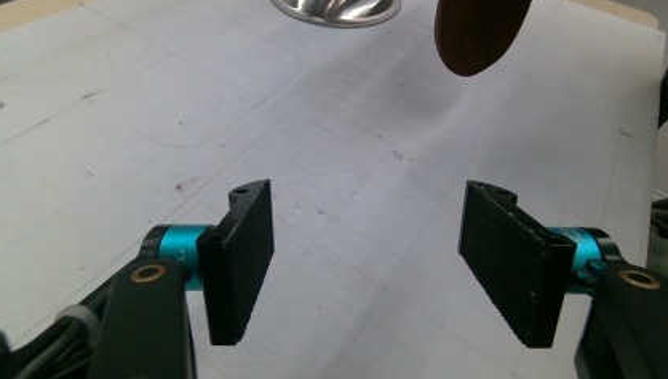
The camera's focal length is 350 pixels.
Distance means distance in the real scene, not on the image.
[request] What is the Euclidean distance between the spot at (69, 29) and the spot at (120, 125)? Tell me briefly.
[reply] roughly 5.9in
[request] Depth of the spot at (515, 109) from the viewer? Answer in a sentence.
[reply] That's 11.6in.
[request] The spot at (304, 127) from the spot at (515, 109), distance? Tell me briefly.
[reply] Just about 7.2in.
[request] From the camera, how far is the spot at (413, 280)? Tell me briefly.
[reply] Around 7.5in.
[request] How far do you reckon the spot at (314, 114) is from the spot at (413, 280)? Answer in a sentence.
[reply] I'd say 5.7in.
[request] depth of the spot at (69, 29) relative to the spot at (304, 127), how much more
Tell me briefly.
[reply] Around 2.1in deeper.
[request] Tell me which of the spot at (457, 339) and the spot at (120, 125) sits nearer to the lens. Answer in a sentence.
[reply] The spot at (457, 339) is in front.
